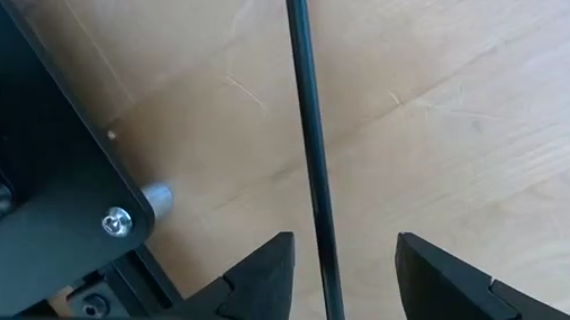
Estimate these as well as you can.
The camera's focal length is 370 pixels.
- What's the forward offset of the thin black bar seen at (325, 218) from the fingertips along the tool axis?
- roughly 2.2cm
